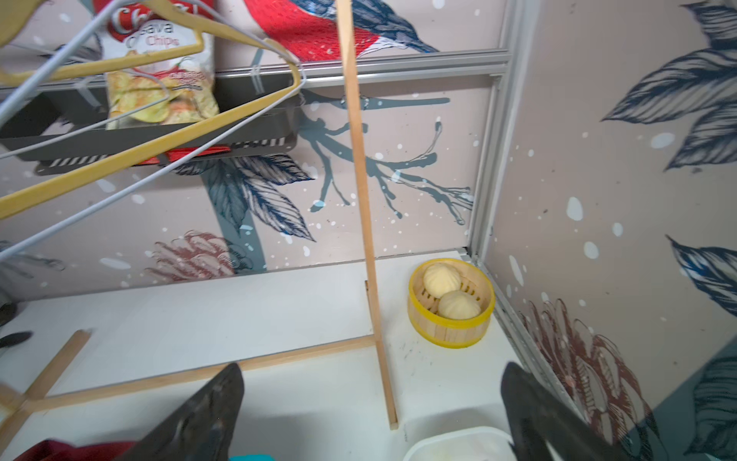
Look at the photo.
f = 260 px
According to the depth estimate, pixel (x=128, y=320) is 568 mm from the camera.
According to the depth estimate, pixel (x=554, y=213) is 441 mm from the camera.
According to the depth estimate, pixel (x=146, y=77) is 368 mm from the camera.
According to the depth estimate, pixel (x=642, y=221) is 306 mm from the camera.
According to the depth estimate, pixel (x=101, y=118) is 447 mm from the camera.
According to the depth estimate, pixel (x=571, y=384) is 443 mm from the camera.
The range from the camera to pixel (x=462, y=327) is 447 mm.
